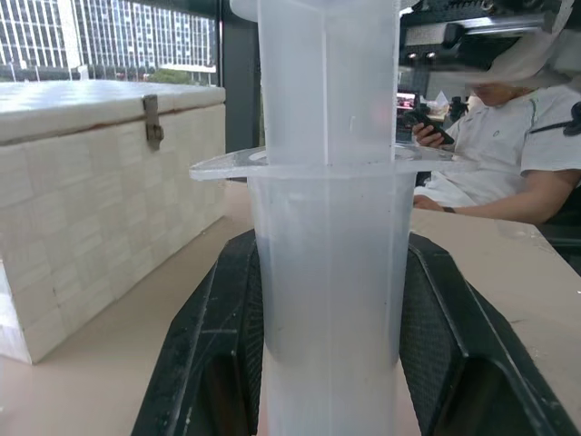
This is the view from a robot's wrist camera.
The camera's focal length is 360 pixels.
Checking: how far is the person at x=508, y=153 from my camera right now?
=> 0.931 m
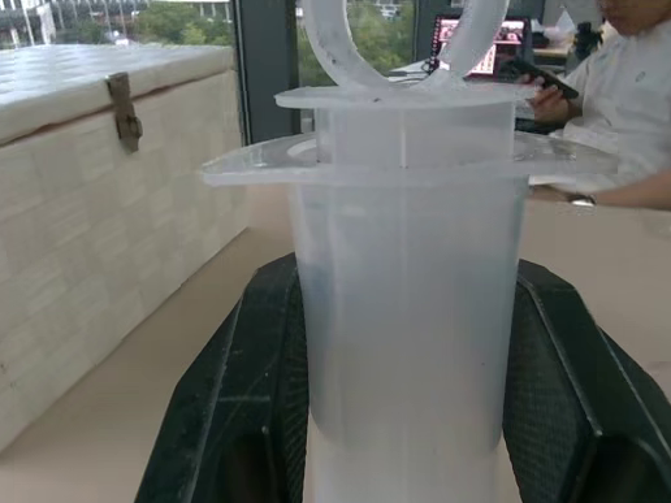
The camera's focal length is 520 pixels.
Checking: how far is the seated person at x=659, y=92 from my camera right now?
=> 0.883 m
